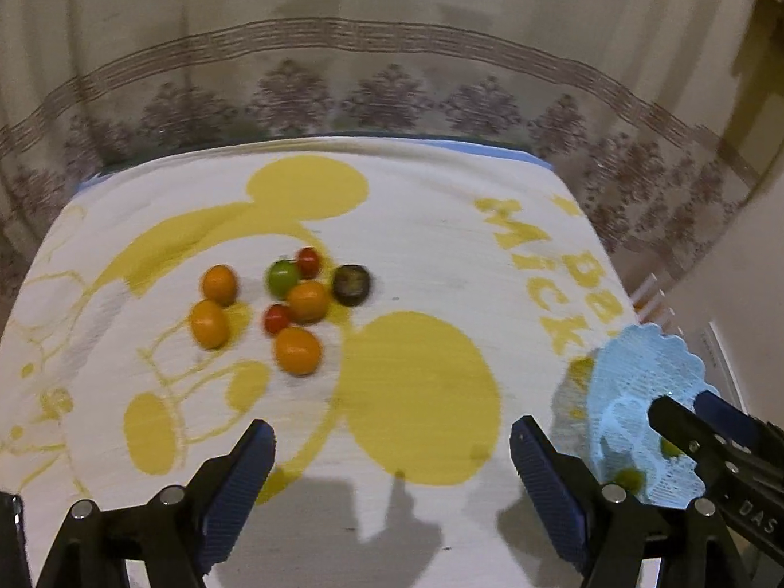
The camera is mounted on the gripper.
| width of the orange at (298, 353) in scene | 39 mm |
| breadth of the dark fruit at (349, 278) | 35 mm |
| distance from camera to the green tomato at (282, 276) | 303 mm |
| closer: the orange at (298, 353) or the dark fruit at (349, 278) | the orange |
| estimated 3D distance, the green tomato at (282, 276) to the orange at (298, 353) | 78 mm |
